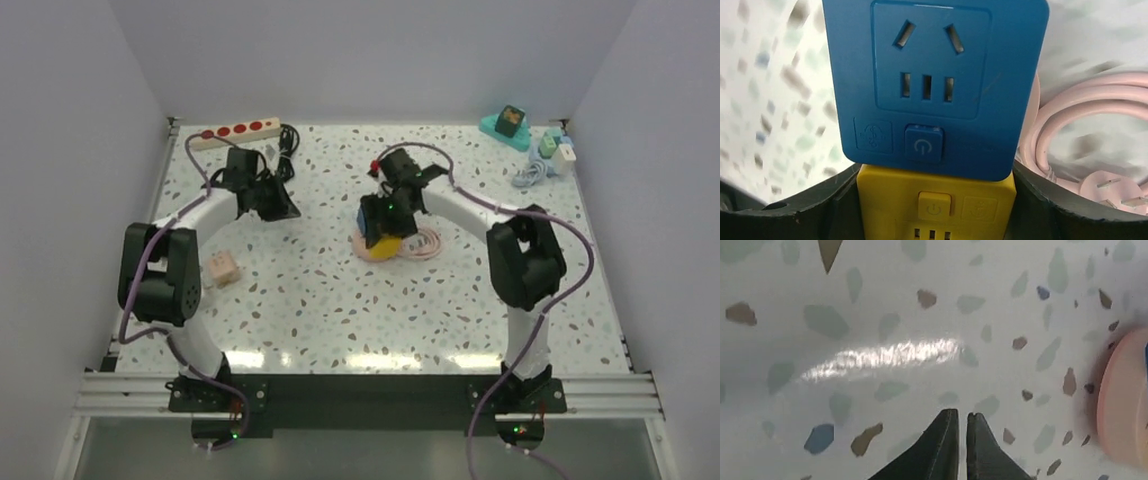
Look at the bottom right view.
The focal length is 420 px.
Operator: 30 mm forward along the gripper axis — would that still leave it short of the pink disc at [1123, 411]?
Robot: yep
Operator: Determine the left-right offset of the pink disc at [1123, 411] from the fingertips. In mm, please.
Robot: right: 96 mm
